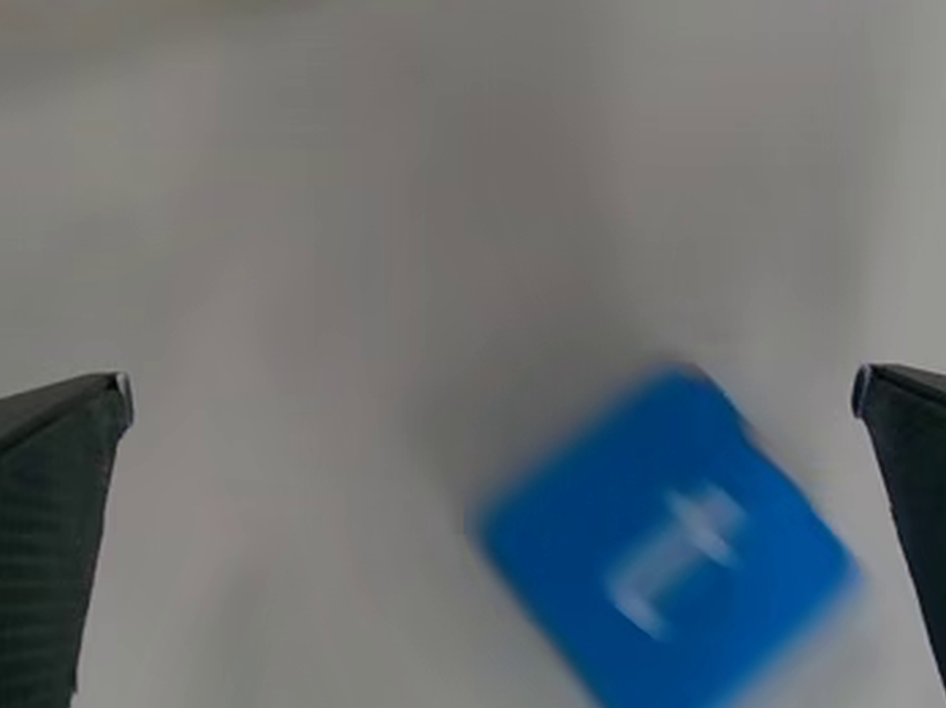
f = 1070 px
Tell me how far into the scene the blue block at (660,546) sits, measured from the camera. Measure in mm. Estimated at 115 millimetres.
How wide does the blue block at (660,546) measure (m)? It measures about 0.032 metres.
